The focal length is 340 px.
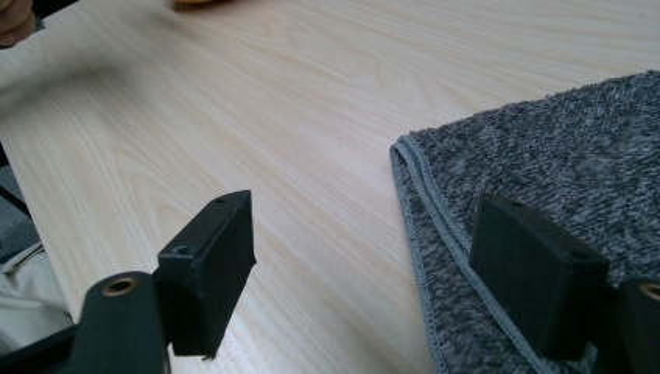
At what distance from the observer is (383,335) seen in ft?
0.473

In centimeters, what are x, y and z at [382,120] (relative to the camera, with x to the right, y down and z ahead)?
(3.4, -4.3, 22.0)

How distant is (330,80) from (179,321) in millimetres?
218

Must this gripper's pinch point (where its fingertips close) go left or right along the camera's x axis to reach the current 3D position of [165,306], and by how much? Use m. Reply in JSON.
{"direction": "left", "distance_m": 0.042}

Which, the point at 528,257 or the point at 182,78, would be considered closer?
the point at 528,257

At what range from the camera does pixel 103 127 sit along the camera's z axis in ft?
0.912

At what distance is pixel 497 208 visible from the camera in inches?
3.43

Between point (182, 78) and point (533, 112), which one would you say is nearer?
point (533, 112)

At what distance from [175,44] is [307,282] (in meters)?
0.297

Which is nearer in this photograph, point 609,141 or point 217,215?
point 217,215

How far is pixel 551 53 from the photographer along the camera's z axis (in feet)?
0.743

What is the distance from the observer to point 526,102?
0.602 feet

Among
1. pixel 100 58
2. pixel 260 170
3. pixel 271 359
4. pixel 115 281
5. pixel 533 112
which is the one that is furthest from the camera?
pixel 100 58

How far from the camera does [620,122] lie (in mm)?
161

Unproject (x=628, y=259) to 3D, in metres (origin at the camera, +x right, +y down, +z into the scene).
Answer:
(0.113, 0.027, 0.127)

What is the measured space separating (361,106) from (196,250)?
0.603 feet

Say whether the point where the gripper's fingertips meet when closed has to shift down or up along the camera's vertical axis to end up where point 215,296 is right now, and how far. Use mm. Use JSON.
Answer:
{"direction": "down", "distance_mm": 17}

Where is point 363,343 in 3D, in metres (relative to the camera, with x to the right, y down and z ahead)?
(0.014, 0.067, 0.144)

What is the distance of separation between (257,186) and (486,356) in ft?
0.479

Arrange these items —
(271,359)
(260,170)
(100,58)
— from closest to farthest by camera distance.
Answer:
(271,359) < (260,170) < (100,58)

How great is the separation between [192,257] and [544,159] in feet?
0.533

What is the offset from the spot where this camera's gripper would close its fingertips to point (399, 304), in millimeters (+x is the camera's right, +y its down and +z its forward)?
(22, 46, 38)

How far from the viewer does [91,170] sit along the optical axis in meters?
0.247

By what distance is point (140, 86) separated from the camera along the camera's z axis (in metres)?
0.305

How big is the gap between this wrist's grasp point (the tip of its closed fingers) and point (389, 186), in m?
0.081

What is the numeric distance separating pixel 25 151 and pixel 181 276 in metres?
0.311

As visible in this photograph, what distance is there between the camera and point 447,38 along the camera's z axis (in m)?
0.259
